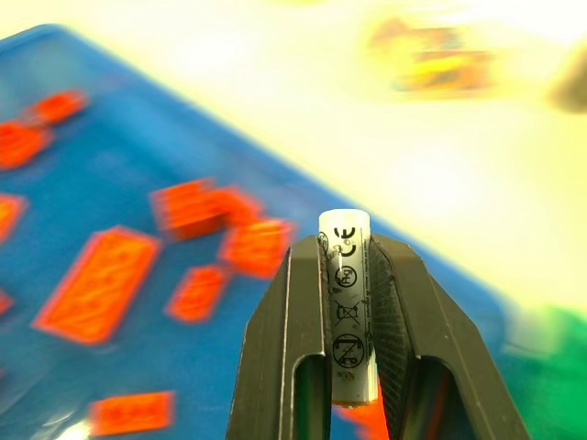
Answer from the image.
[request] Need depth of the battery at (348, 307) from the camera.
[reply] It's about 0.088 m away.
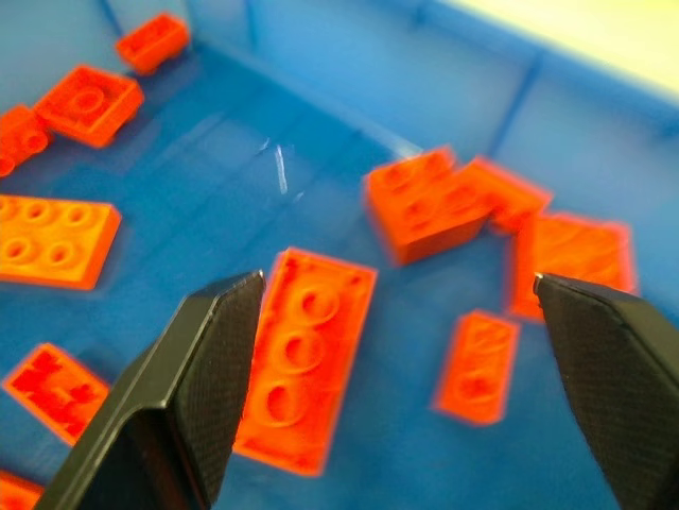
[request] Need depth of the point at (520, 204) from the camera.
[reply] It's about 0.158 m away.
